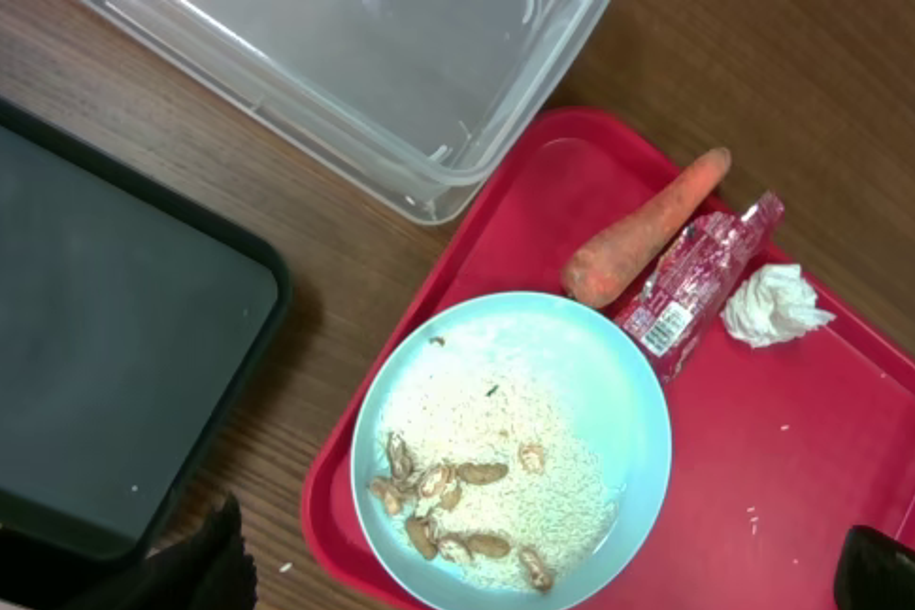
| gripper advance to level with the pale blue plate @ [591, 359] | 10 inches |
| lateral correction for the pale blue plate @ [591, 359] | right |
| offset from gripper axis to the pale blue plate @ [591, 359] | 1 inch right, then 4 inches down |
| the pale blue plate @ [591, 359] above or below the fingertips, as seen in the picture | above |
